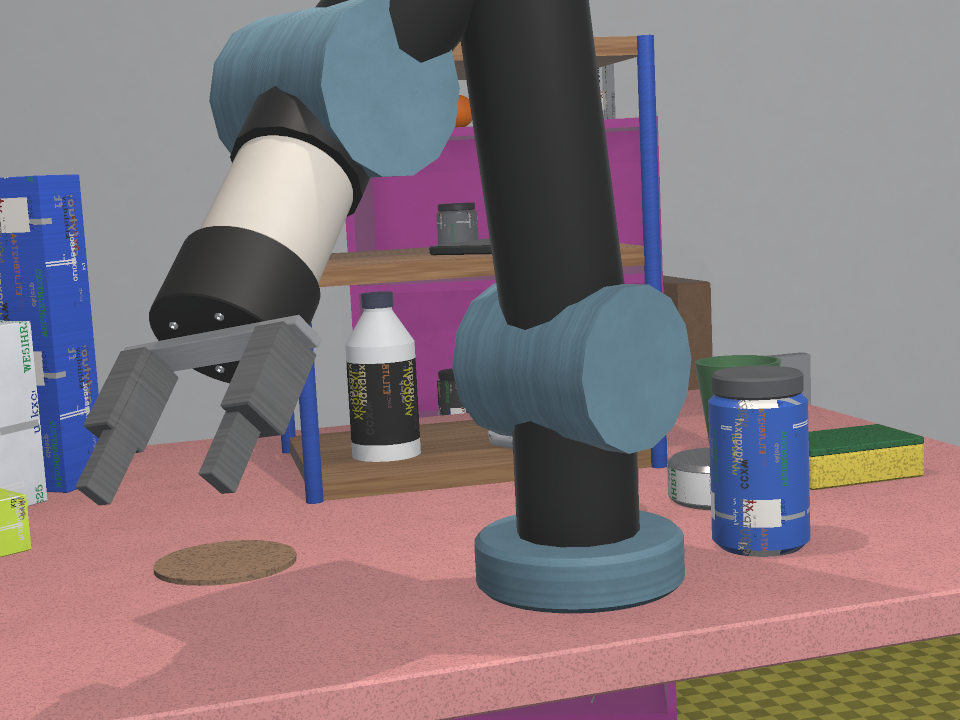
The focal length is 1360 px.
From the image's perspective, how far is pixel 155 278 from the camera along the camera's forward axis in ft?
15.514

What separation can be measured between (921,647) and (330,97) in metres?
2.792

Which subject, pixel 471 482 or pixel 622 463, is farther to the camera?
pixel 471 482

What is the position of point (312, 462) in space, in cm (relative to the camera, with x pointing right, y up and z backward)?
(-14.2, -8.7, -115.3)

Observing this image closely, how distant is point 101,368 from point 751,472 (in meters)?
4.154

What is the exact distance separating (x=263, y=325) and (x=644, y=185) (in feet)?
1.923

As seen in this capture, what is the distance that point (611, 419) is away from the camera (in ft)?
2.706

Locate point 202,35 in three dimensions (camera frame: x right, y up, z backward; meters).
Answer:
(-0.941, 1.101, -4.599)

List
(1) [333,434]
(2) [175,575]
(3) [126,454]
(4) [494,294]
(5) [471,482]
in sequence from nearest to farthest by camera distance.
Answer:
(3) [126,454]
(4) [494,294]
(2) [175,575]
(5) [471,482]
(1) [333,434]

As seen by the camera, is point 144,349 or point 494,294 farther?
point 494,294

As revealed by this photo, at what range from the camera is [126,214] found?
4705 millimetres

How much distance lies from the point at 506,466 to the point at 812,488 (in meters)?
0.265

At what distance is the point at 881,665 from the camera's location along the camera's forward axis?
308.2 centimetres

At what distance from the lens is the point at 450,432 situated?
136.4cm

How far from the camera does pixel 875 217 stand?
4.506 m

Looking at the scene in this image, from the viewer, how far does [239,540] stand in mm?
1034

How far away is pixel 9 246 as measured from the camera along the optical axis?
1233 mm

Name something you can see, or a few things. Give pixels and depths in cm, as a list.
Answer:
- jar [759, 460]: 92.1 cm
- sponge [863, 456]: 112.5 cm
